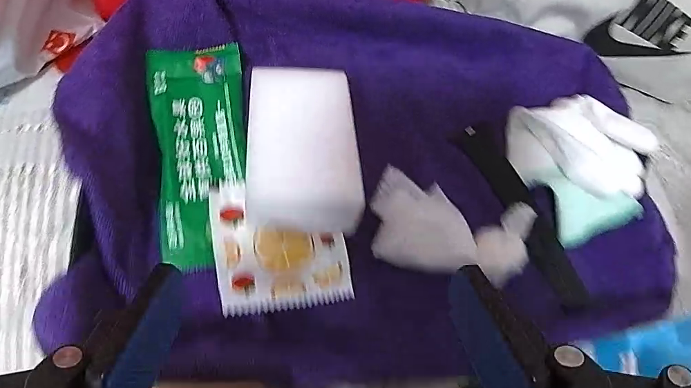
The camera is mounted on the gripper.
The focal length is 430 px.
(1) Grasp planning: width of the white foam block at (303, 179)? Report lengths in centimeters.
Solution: It's about 4.9 cm across.
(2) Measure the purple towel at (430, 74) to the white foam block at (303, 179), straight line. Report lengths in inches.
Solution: Somewhere around 5.4 in.
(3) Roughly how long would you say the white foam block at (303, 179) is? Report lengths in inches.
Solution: Around 3.2 in long.
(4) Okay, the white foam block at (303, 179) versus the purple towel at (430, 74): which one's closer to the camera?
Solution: Pretty sure it's the white foam block.
